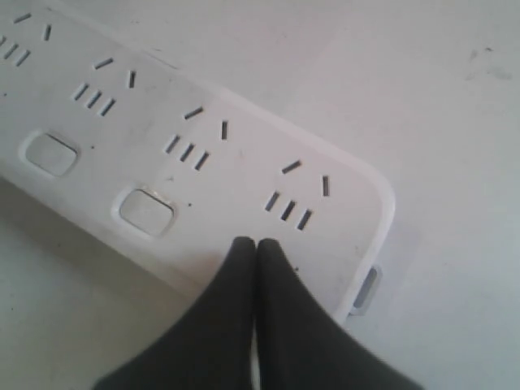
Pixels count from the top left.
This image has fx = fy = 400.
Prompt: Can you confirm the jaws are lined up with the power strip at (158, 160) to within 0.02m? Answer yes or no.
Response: no

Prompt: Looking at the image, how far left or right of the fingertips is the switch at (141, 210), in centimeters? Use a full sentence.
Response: Measured sideways from the fingers, the position of the switch at (141, 210) is 3.6cm left.

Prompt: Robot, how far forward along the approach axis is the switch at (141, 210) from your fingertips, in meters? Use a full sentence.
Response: For the fingertips to be even with the switch at (141, 210), the arm must advance 0.012m.

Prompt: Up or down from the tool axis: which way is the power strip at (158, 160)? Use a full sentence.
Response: In the tool frame, pointing straight at the power strip at (158, 160) requires the gripper to move up.

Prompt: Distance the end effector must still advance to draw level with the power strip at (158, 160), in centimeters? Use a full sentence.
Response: The gripper's remaining advance to be level with the power strip at (158, 160) is 2.1cm.

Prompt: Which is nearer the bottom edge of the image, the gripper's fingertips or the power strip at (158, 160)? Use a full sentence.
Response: The gripper's fingertips are nearer the bottom of the image than the power strip at (158, 160).

